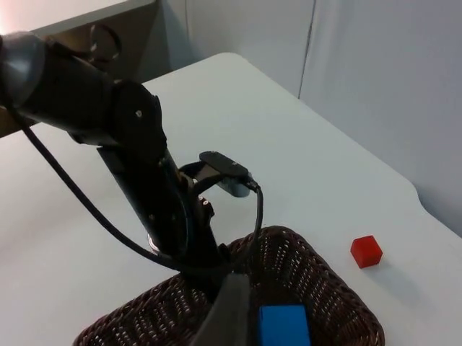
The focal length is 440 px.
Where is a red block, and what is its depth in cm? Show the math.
Pixel: (366, 251)
Opposite edges: (359, 238), (373, 265)
Apparent size = √((373 − 359)² + (265 − 238)²) = 30 px
True size ≈ 4.1 cm
Distance = focal length × true size ÷ apparent size = 440 × 4.1 ÷ 30 = 60.1 cm
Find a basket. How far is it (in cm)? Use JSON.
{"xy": [332, 306], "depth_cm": 51.1}
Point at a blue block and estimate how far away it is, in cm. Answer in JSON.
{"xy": [283, 326], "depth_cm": 46.5}
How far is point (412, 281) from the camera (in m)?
0.581
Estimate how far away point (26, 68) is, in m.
0.268
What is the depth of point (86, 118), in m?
0.306
